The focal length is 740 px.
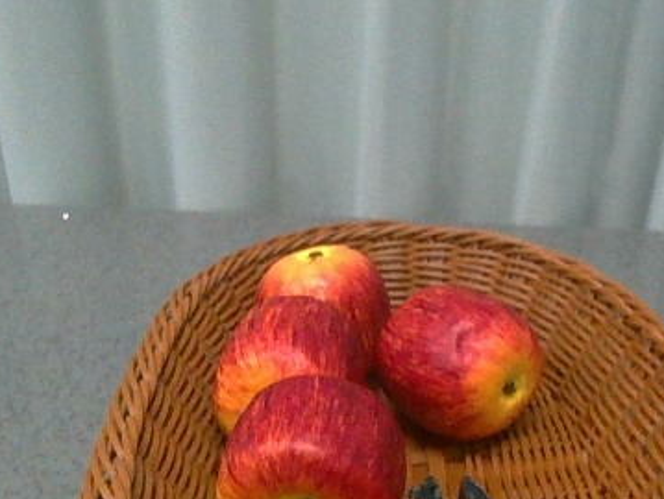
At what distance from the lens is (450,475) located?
322 millimetres

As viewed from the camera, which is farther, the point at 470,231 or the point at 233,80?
the point at 233,80

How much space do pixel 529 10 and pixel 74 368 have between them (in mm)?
440

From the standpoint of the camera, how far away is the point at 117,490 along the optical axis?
22.9 centimetres

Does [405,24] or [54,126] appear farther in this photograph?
[54,126]

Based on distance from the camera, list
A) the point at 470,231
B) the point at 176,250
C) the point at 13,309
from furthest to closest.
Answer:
the point at 176,250, the point at 13,309, the point at 470,231

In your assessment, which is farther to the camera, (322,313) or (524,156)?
(524,156)

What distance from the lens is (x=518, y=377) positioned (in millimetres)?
323

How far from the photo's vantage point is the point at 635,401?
0.317 m

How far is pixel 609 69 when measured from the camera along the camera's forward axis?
2.062 feet

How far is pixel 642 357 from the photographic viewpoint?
1.071 feet

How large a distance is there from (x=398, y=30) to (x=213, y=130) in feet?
0.578

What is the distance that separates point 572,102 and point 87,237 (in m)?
0.412

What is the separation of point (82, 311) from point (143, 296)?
41 millimetres

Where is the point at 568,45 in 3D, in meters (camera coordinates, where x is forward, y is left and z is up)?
(0.600, -0.189, 0.162)

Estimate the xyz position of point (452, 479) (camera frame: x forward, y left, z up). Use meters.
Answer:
(0.320, -0.054, -0.103)

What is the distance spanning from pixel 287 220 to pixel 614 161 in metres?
0.297

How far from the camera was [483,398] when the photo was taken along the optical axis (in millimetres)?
315

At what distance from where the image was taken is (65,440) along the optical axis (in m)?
0.358

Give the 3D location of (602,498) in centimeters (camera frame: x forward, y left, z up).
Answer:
(30.2, -11.6, -10.7)

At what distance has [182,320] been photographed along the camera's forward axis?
1.127ft

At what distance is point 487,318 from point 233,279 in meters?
0.142

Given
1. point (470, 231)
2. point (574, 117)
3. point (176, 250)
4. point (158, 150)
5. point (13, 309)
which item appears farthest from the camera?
point (158, 150)
